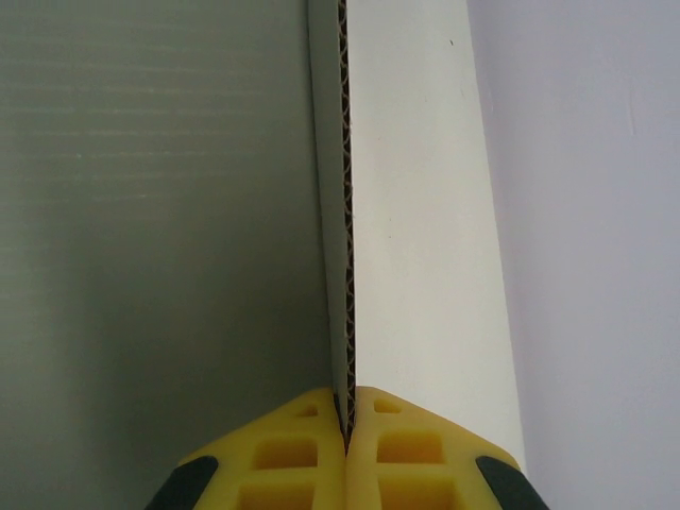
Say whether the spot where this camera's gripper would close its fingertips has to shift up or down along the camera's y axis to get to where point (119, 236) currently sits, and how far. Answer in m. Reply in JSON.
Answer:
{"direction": "up", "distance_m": 0.041}

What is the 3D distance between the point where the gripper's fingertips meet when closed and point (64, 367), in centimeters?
8.4

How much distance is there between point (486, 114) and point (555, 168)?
0.085m

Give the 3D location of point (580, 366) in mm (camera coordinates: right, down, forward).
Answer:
(248, 116, 427)

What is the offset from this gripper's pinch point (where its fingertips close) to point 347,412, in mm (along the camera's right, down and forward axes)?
(0, -6, -16)

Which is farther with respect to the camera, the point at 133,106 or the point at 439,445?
the point at 133,106

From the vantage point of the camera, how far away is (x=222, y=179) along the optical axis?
0.159m

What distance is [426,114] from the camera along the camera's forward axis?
0.307 metres

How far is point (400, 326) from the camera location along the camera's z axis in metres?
0.264

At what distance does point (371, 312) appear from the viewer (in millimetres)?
241

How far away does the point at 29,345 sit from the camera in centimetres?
11.1

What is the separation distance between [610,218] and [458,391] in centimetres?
21.5

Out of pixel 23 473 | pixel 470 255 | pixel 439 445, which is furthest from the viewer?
pixel 470 255

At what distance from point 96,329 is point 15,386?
23 millimetres

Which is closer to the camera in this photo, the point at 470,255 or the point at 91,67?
the point at 91,67

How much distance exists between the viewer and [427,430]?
74 mm

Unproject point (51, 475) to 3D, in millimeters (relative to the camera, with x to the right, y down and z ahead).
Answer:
(-79, 60, 112)

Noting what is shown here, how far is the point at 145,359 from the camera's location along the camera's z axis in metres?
0.137

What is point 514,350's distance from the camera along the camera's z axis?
18.28 inches

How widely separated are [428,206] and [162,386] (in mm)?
220

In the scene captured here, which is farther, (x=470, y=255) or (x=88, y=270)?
(x=470, y=255)

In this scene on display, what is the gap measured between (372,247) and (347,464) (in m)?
0.185

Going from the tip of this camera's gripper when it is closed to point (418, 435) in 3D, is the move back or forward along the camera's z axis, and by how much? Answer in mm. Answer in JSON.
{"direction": "back", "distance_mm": 21}

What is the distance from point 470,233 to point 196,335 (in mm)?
273

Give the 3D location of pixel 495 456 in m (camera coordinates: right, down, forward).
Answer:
(0.024, 0.031, 0.064)

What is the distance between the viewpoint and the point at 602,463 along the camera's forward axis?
0.439 m

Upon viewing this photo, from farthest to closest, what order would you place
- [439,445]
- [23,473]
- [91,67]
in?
[91,67], [23,473], [439,445]
